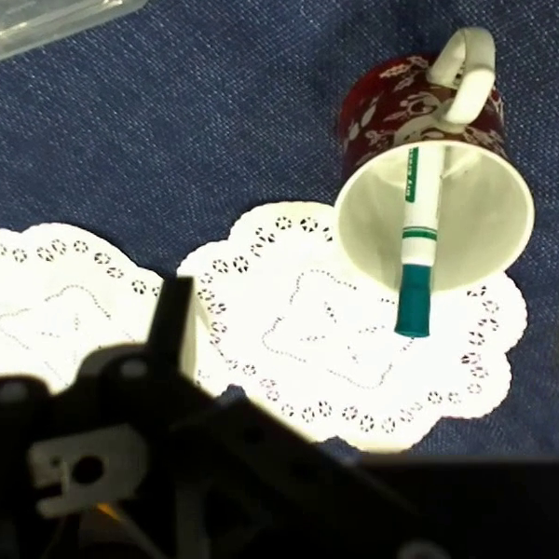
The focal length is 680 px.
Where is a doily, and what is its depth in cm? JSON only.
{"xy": [357, 383], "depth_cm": 51.9}
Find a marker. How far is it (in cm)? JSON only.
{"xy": [423, 175], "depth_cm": 33.7}
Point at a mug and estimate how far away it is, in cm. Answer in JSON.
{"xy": [423, 105], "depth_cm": 32.1}
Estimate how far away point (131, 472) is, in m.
0.12
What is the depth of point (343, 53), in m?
0.37
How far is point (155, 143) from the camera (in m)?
0.42
